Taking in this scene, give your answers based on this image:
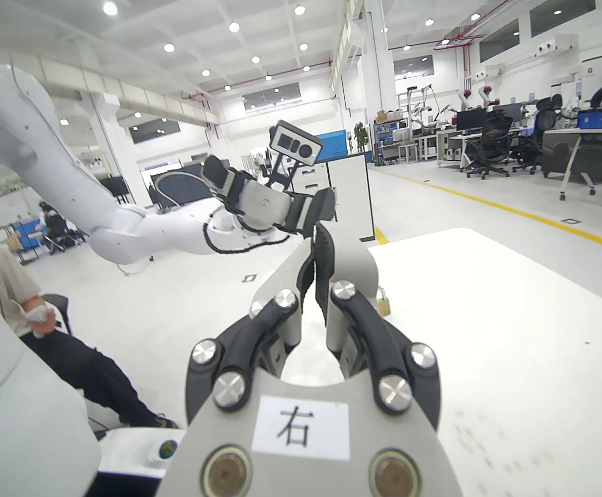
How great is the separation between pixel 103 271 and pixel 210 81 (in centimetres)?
519.9

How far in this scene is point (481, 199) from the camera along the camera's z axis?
2.707 meters

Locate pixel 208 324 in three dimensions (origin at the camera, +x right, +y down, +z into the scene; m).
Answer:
(-0.742, 0.648, 1.670)

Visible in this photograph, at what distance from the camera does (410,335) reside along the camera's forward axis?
1.133 ft

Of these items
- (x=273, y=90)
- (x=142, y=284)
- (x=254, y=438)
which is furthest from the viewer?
(x=273, y=90)

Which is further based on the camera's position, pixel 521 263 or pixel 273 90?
pixel 273 90

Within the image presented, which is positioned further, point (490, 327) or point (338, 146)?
point (338, 146)

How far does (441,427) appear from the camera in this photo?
0.223m

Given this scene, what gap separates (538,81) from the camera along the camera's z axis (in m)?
3.926

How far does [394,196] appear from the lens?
3.704 meters

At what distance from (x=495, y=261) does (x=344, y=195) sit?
1.770m

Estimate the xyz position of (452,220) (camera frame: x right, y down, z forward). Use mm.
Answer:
(1542, -204, 2367)

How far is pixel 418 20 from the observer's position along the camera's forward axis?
4.606 m

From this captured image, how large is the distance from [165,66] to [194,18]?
1550 mm

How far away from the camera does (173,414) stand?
1.062 meters

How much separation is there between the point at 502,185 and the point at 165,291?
4.464 meters

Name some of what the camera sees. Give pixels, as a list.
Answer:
- small brass padlock (384,304)

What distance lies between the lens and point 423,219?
2.549m
